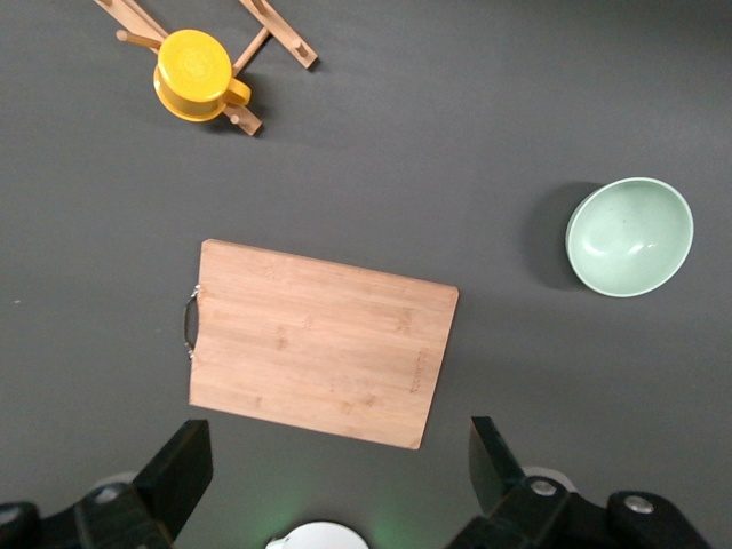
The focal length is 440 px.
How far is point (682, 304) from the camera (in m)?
0.561
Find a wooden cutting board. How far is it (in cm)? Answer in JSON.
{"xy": [311, 343], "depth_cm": 59.0}
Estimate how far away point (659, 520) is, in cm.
9.1
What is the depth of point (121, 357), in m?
0.621
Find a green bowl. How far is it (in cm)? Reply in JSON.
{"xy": [631, 229], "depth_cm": 53.2}
